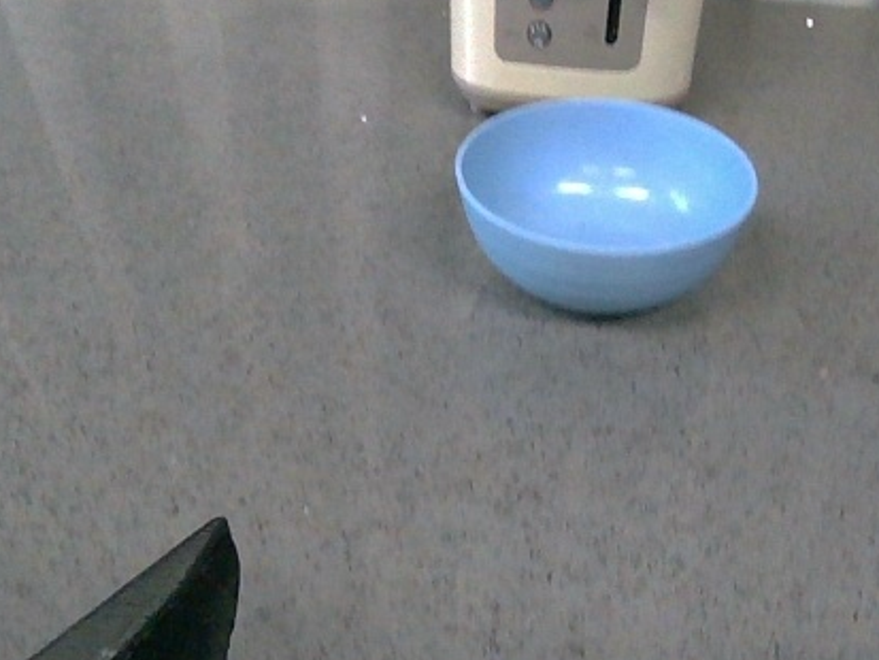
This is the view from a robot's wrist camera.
Input: Tell me how much farther the gripper must advance to line up with the blue bowl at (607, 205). Give it in inches.
Output: 13.3 inches
Input: How far do I need to slide sideways to line up with the blue bowl? Give it in inches.
Output: right by 1.8 inches
